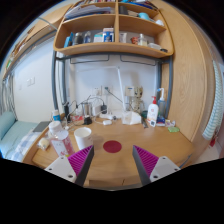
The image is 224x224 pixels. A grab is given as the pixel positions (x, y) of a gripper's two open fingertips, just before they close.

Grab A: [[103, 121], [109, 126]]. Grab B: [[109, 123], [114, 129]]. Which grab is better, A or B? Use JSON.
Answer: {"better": "A", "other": "finger_hits_object"}

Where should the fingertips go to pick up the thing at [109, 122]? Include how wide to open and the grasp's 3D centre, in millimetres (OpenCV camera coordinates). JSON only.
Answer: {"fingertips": [[102, 124], [112, 123]], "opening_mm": 69, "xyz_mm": [-32, 81, 581]}

